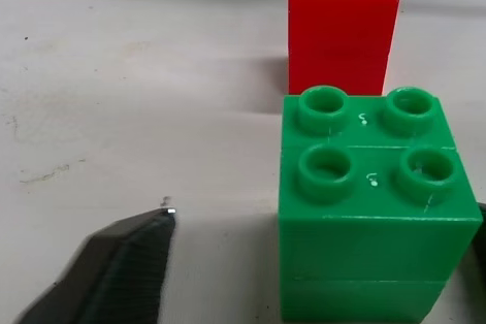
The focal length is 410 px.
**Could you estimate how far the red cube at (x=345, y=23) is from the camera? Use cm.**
11.8

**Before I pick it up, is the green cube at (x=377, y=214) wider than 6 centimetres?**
no

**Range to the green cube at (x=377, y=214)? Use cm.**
6.6

